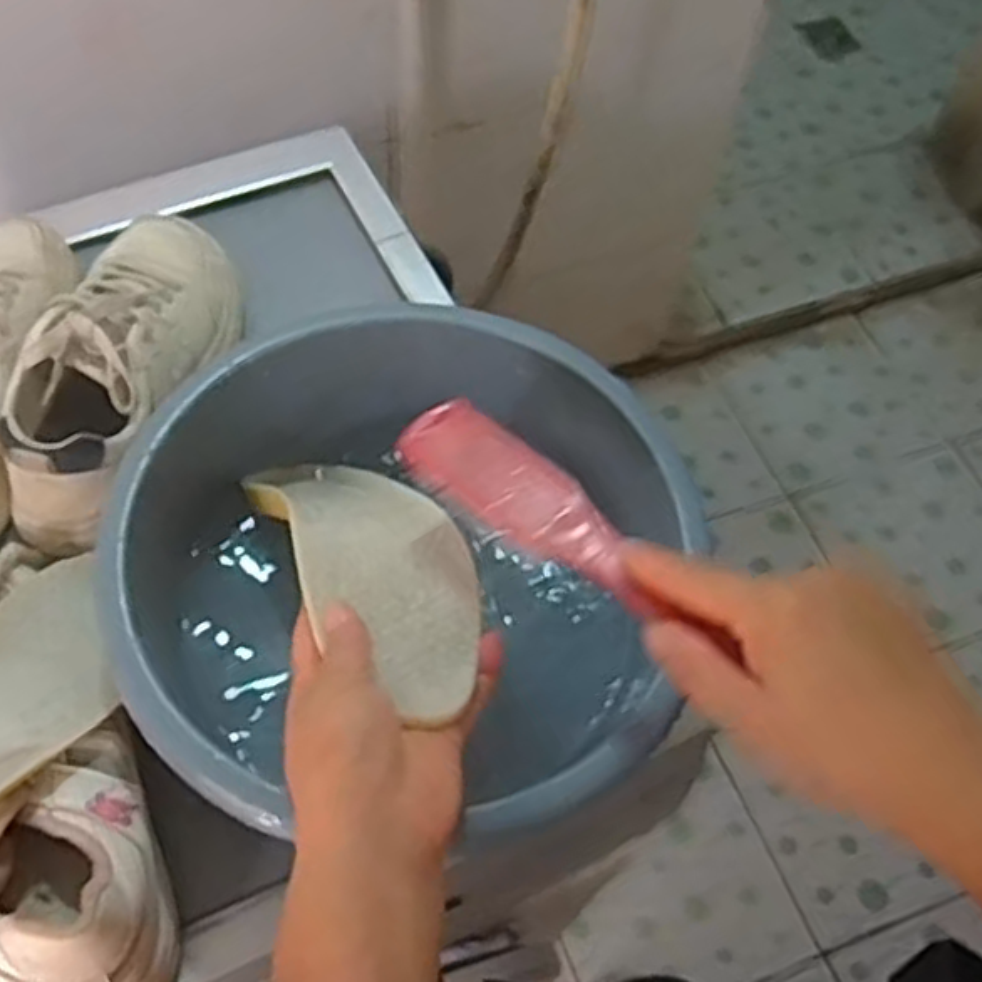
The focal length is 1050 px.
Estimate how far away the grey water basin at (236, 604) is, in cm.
55.1
